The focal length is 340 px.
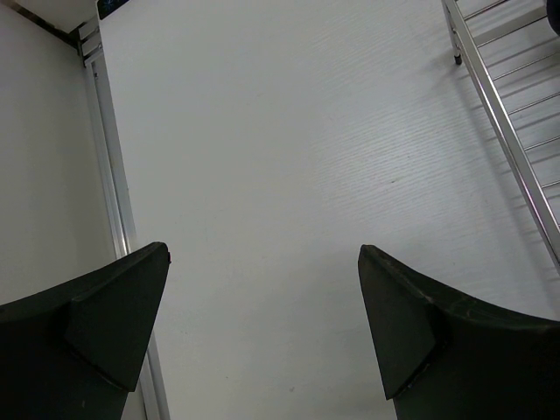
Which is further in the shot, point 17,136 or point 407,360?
point 17,136

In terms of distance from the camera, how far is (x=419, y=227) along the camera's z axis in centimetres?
30.0

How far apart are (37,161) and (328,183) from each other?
1.221 ft

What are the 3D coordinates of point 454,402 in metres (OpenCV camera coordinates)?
(0.038, 0.040, 0.072)

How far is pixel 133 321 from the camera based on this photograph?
0.116 metres

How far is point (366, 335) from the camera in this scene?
0.308m

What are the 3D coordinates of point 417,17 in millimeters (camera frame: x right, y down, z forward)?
(134, -183, 316)

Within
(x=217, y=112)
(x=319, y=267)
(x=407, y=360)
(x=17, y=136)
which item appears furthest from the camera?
(x=17, y=136)

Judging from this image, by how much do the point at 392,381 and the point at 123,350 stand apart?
3.36 inches

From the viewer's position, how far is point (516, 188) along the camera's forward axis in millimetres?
273

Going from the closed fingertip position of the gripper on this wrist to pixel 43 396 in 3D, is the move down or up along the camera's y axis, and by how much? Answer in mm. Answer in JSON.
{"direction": "down", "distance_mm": 23}

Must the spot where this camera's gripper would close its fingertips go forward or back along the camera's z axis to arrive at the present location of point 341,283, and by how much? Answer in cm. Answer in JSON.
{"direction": "forward", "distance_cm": 17.2}

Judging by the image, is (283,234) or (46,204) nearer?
(283,234)

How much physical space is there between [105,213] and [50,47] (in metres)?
0.272

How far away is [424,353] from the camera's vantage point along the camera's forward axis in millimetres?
83

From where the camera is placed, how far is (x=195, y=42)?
16.52 inches

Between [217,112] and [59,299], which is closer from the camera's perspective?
[59,299]

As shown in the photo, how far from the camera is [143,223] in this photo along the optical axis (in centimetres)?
42.6

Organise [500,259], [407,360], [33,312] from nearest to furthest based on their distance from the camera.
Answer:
[33,312] → [407,360] → [500,259]

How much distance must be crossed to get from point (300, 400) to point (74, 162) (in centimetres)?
42.9

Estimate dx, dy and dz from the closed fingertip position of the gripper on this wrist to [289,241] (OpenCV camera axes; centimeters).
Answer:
(2.1, 1.1, 19.7)

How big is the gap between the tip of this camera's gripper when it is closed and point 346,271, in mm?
190

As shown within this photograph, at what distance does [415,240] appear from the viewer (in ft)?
0.984

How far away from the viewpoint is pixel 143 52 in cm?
45.4

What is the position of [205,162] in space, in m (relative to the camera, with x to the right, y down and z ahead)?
(-0.079, -0.059, 0.397)

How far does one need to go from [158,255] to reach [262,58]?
1.006ft

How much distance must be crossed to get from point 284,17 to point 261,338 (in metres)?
0.343
